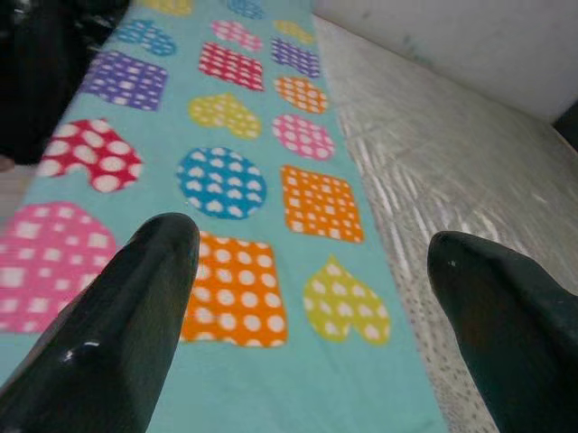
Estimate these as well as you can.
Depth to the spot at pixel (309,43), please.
Looks like 102cm.
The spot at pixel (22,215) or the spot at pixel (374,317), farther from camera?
The spot at pixel (374,317) is further.
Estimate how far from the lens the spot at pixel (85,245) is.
The depth is 37cm.
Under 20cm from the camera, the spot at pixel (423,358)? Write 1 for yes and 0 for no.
0
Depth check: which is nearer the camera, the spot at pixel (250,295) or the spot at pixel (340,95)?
Should be the spot at pixel (250,295).
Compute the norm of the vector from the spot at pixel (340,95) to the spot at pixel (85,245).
Close to 69cm.
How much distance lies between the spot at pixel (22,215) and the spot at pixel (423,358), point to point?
Straight line: 49cm.
